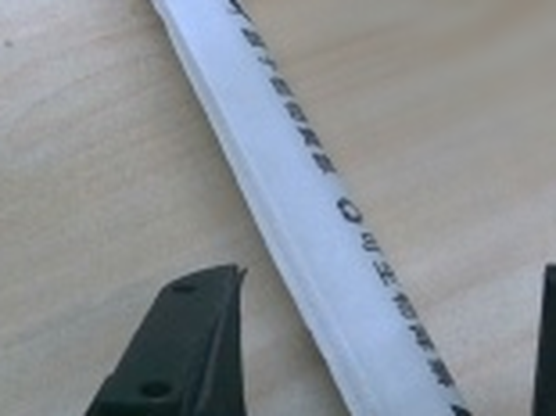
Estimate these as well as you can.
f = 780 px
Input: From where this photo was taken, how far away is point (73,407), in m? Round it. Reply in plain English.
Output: From where the picture was taken, point (73,407) is about 0.12 m away.
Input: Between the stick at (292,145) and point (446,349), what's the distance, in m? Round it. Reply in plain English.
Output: Going straight from the stick at (292,145) to point (446,349) covers 0.04 m.
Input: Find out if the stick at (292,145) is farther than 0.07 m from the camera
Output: Yep.
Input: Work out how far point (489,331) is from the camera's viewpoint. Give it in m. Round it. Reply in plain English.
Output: Along the camera's viewing axis, point (489,331) is 0.12 m out.
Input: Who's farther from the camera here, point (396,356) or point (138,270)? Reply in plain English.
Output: Of point (396,356) and point (138,270), the camera is farther from point (138,270).
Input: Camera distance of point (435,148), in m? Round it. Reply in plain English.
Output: Relative to the camera, point (435,148) sits at a depth of 0.14 m.
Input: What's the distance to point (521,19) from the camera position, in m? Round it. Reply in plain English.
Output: Measured from the camera, point (521,19) is 0.15 m away.
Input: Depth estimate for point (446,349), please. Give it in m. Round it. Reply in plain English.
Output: The distance between the lens and point (446,349) is 0.12 m.
